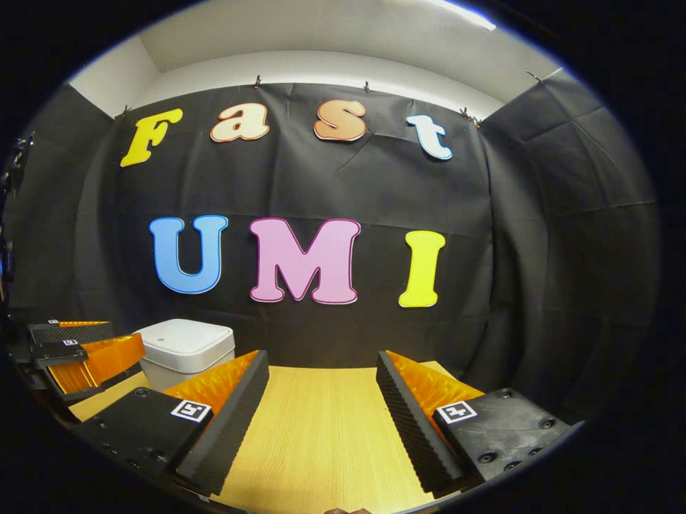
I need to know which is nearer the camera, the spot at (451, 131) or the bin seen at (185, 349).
The bin seen at (185, 349).
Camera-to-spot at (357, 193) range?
Approx. 28.9 inches.
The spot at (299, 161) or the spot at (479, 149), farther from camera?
The spot at (479, 149).
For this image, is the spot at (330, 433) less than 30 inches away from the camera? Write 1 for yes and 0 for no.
1
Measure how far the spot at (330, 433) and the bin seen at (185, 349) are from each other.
Approx. 16.4 inches.
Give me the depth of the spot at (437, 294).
Approx. 31.0 inches.
